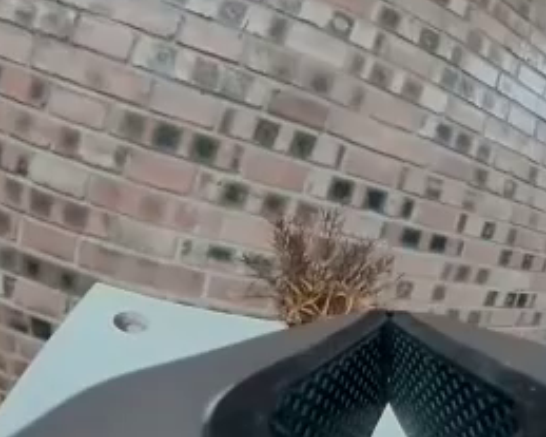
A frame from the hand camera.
<question>In this picture, how far from the camera is the surface at (378,106)? Report lengths in millimeters. Return JSON.</question>
<answer>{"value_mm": 565}</answer>
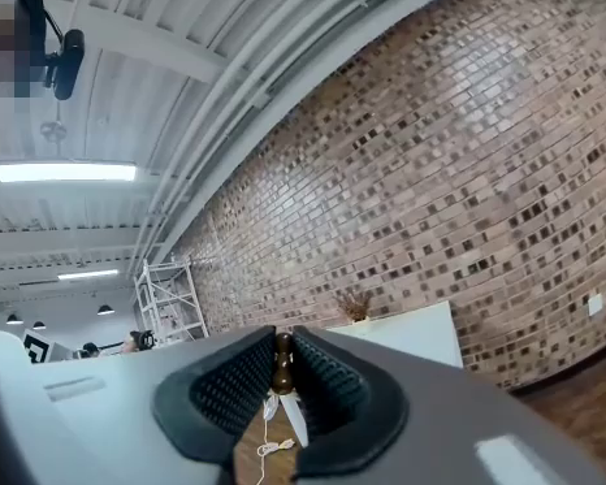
<question>In this picture, how far from the camera is the surface at (174,83)? Report lengths in millimeters. Return JSON.</question>
<answer>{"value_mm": 1181}</answer>
